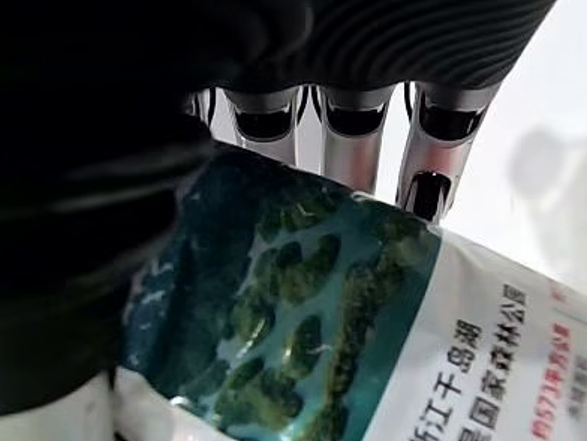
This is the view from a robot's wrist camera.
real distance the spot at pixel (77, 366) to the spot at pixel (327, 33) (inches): 2.3
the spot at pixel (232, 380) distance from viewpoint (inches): 2.9
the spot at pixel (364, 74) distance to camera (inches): 3.2
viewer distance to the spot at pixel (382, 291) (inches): 3.0
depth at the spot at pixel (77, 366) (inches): 2.4
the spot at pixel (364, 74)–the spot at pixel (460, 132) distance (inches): 1.6
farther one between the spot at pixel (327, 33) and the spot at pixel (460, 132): spot at pixel (460, 132)
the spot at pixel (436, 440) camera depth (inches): 2.6
